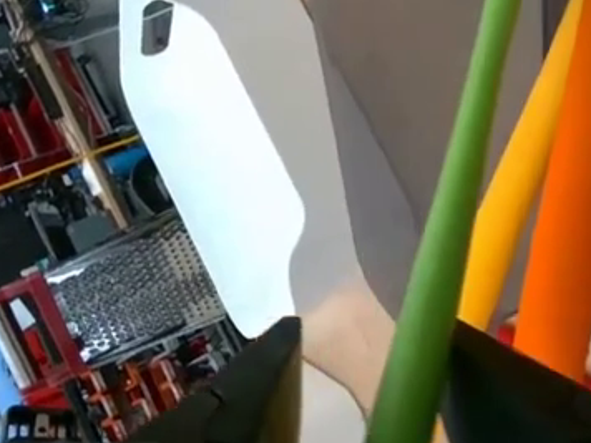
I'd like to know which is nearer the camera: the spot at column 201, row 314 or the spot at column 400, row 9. the spot at column 400, row 9
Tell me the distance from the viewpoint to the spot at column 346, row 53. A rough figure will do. around 28 centimeters
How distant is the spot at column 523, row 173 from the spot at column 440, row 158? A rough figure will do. around 12 centimeters
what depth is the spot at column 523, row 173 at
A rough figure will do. around 12 centimeters
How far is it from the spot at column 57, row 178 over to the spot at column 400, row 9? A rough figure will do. around 327 centimeters
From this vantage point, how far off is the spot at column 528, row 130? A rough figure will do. around 12 centimeters
